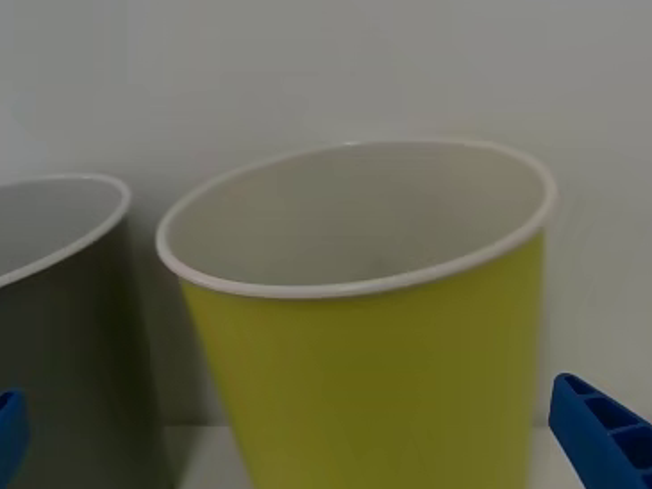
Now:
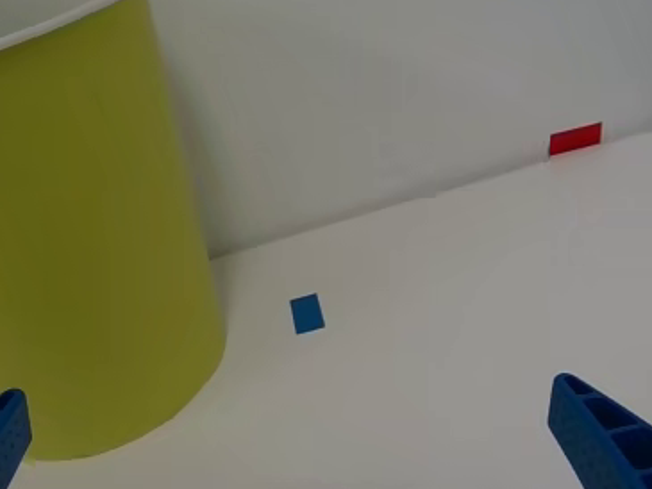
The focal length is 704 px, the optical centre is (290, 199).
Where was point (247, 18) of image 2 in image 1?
[615, 207]
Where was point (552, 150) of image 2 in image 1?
out of view
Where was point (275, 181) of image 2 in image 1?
[598, 369]
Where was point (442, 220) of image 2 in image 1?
out of view
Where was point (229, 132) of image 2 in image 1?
[562, 312]
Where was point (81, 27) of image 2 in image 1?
[501, 261]
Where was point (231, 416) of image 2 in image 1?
out of view
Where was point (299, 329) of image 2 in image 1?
out of view
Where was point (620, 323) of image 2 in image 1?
out of view
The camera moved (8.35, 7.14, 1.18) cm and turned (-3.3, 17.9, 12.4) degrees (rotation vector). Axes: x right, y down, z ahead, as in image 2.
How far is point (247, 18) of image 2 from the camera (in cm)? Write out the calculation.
In image 1: (615, 207)
Lens distortion: small
Corrected for the turn = (615, 207) rotated by (3.3, -17.9, -12.4) degrees = (368, 126)
Parallax in x = 368 - 247 = 121 px
Pixels from centre = 368 - 290 = 78 px
Depth = (focal length × move right - pixels from centre × move ahead) / parallax = (704 × 8.35 - 78 × 1.18) / 121 = (5878.4 - 92.04) / 121 = 5786.36 / 121 = 47.8 cm
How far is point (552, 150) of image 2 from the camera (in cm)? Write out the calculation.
In image 1: out of view, so can't triangulate
Depth ≈ 56.1 cm
